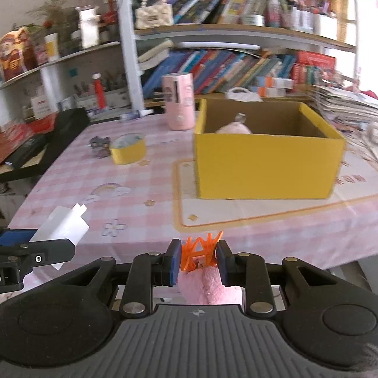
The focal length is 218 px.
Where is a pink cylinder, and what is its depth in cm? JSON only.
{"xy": [179, 100], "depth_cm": 55.3}
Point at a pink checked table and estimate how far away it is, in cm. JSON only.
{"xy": [135, 186], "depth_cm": 40.8}
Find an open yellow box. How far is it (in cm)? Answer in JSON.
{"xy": [265, 165], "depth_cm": 31.3}
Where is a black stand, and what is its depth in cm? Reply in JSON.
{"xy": [45, 145], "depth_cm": 58.8}
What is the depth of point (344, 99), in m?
0.56
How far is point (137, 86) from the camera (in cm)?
69.5
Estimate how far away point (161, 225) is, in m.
0.32
